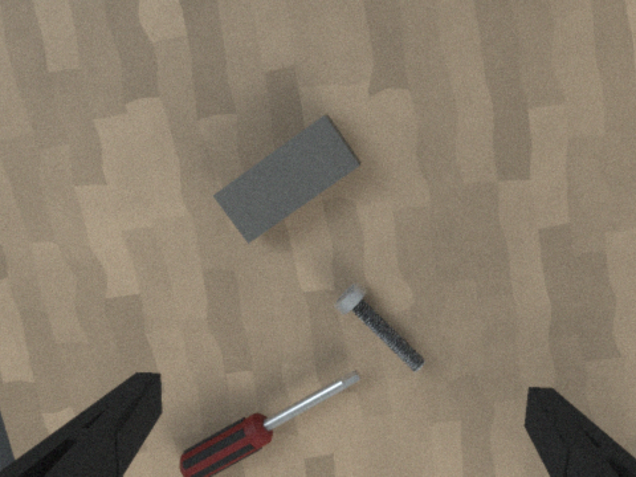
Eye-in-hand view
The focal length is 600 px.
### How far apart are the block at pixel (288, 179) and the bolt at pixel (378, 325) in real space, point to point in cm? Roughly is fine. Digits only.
9

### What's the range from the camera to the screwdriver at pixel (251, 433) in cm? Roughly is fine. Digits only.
35

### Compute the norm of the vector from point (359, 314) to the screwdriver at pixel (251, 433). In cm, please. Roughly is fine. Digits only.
9

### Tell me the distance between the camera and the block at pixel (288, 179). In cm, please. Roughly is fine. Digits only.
31

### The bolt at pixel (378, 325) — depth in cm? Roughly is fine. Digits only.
33

